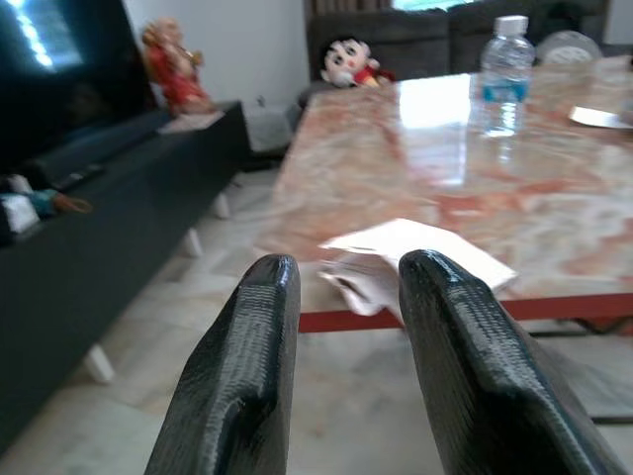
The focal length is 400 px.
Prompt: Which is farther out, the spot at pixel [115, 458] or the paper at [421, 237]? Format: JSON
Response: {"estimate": "spot at pixel [115, 458]"}

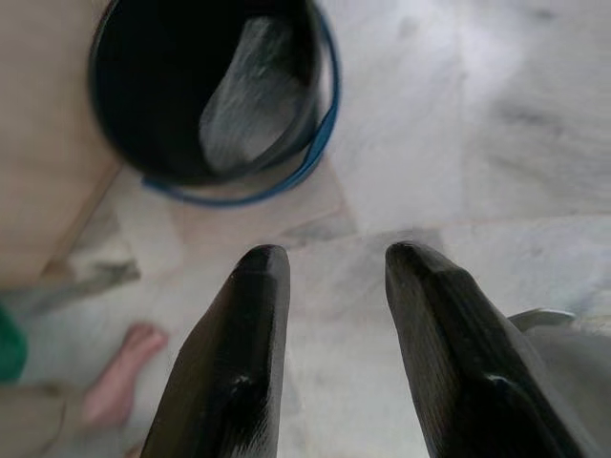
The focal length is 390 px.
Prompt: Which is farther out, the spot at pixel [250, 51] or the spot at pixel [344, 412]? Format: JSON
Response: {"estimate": "spot at pixel [344, 412]"}

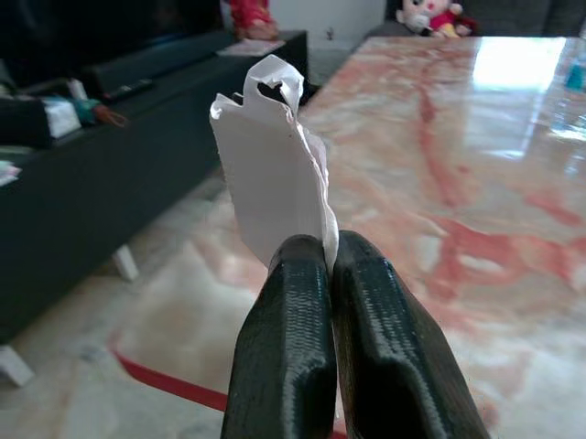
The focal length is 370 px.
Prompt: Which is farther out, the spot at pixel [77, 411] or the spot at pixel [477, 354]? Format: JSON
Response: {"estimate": "spot at pixel [77, 411]"}

